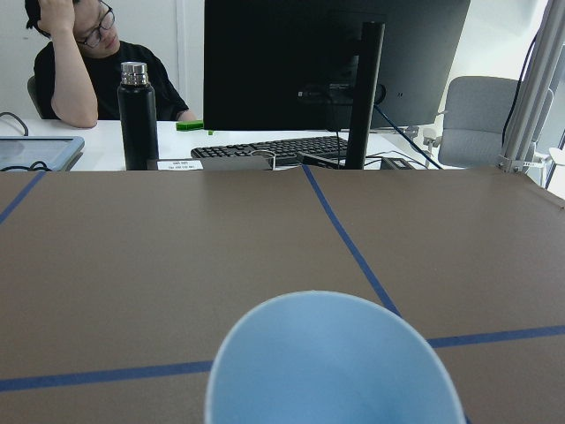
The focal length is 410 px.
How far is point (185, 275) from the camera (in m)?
0.40
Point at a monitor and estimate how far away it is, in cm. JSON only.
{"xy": [274, 50], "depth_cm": 69.9}
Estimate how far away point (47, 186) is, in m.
0.56
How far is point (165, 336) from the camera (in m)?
0.33
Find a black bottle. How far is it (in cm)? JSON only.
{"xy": [136, 93], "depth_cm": 79.4}
